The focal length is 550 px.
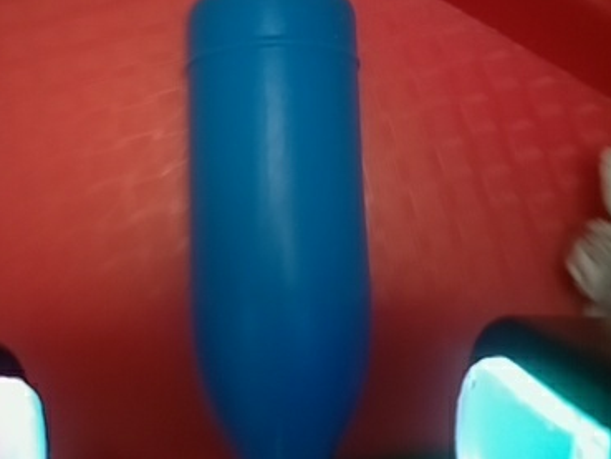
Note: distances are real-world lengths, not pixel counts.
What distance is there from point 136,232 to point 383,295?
5.9cm

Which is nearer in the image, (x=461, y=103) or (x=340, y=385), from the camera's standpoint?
(x=340, y=385)

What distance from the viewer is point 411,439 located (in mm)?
131

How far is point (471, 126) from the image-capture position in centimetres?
13.6

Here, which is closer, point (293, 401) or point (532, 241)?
point (293, 401)

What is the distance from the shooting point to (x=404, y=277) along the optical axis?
133 millimetres

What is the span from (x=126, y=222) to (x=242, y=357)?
4.4cm

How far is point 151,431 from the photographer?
0.410ft

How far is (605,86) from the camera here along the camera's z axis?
0.14 m

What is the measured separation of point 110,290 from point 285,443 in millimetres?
53

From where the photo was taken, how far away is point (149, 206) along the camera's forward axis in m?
0.13

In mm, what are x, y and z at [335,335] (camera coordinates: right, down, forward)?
(6, 20, 108)

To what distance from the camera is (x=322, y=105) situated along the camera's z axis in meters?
0.11

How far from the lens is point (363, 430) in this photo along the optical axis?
0.13 meters

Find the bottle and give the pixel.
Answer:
(275, 254)

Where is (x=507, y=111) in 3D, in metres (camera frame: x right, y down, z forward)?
(0.049, -0.028, 0.137)
